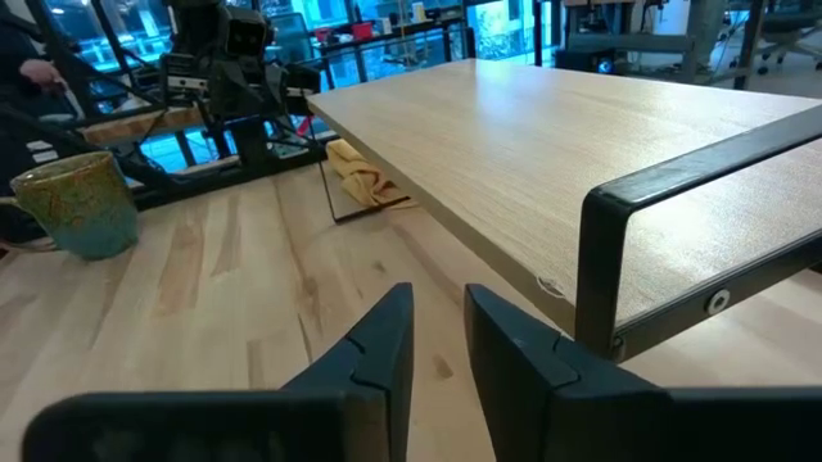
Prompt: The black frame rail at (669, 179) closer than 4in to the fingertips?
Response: Yes.

